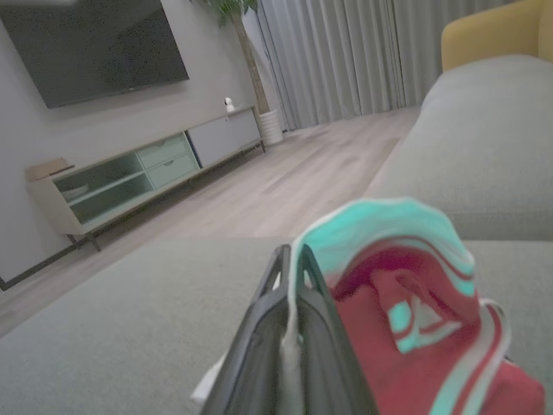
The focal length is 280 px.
I'd like the distance from the camera to the TV console @ column 139, row 173. I need it in m.
around 2.0 m
I'd like the distance from the camera to the spot at column 29, row 268. I need it in m.
around 1.7 m
I'd like the distance from the camera to the spot at column 425, row 30. I need it in m.
around 2.8 m
I'd like the distance from the camera to the spot at column 10, row 23. I need it in m.
around 1.7 m
I'd like the distance from the camera to the spot at column 302, row 56. I need it in m.
around 3.5 m
I'd like the distance from the camera to the spot at column 36, row 18. I need it in m.
around 1.8 m
Estimate depth: the spot at column 393, row 125. I need it in m.
around 2.5 m
